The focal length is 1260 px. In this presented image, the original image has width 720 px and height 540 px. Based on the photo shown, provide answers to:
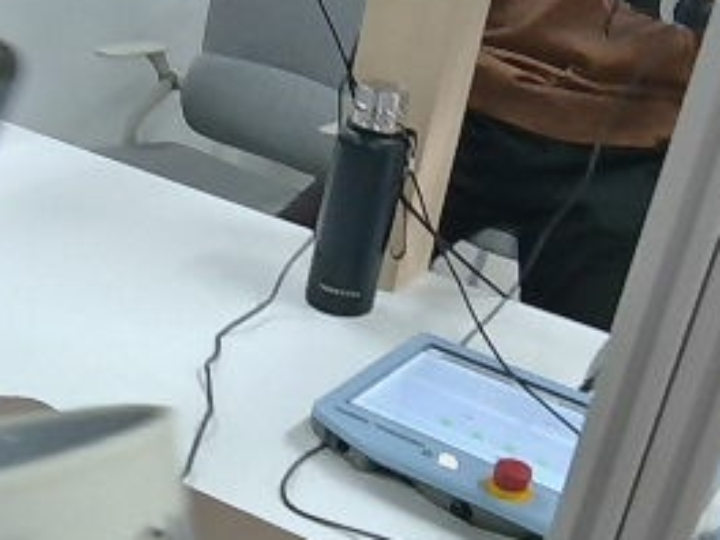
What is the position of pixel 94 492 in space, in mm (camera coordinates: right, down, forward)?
(-43, 36, 202)

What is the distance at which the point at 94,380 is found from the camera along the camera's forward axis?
3.382 ft

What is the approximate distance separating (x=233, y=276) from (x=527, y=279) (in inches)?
19.94

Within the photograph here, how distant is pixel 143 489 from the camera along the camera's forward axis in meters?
0.211

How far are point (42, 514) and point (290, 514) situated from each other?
720 millimetres

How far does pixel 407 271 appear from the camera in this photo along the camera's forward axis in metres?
1.338

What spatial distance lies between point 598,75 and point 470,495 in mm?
844

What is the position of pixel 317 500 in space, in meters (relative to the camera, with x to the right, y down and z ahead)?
(-0.031, 0.171, 0.927)

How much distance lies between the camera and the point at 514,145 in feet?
5.401

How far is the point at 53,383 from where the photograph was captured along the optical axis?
3.324ft

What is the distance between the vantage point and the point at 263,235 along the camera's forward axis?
1.405 m

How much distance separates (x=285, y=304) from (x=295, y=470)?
310mm

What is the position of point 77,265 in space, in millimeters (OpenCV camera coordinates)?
(-279, -4, 1239)

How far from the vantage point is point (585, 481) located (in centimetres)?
58.0

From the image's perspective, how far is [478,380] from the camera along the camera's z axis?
109.3 centimetres

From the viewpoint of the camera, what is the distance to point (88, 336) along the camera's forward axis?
1.101 meters
